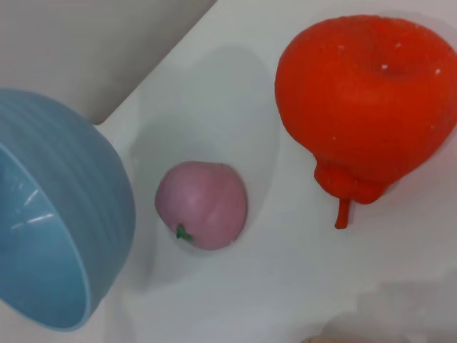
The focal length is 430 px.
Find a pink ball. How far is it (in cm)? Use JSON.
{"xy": [203, 204], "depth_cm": 27.1}
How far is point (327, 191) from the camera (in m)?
0.218
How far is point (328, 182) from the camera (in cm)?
21.6
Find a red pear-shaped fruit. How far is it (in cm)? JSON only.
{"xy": [364, 108], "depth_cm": 16.9}
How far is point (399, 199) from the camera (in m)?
0.211
